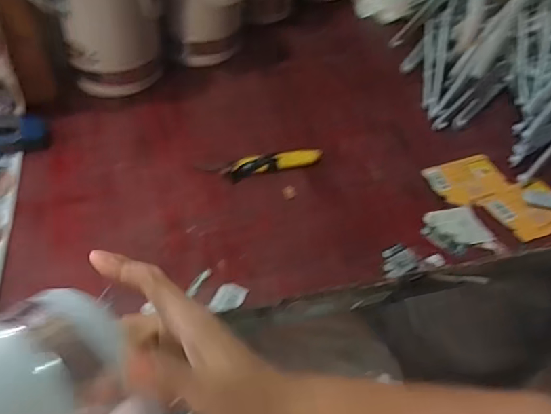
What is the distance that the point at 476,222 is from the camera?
22.83 inches

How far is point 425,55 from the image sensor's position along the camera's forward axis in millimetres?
750

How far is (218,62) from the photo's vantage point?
753 mm

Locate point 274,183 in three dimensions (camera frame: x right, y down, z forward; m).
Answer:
(-0.002, -0.030, 0.592)

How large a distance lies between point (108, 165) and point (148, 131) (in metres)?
0.082

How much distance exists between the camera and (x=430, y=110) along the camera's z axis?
0.690m

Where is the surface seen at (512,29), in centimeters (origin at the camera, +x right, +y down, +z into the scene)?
(34.7, -26.1, 70.6)

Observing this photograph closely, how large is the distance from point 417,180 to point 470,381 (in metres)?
0.595

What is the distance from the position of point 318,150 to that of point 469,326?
1.889 ft

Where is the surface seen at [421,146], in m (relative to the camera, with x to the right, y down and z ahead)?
(0.200, -0.082, 0.652)

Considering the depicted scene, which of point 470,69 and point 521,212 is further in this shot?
point 470,69

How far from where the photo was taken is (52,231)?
0.510m

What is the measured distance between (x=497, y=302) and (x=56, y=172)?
825 mm

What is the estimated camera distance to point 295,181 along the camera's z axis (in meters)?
0.598

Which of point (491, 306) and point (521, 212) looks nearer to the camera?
point (521, 212)

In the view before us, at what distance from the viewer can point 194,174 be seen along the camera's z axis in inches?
23.16

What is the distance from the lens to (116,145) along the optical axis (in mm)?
616

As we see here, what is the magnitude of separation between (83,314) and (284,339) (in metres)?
0.368

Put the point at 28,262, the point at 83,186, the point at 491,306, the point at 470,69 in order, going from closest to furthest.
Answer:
the point at 28,262 → the point at 83,186 → the point at 470,69 → the point at 491,306

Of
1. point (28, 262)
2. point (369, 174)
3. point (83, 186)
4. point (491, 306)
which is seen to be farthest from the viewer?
point (491, 306)

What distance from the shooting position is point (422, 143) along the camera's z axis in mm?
655

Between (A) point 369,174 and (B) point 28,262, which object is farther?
(A) point 369,174

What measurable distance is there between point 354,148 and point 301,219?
142mm
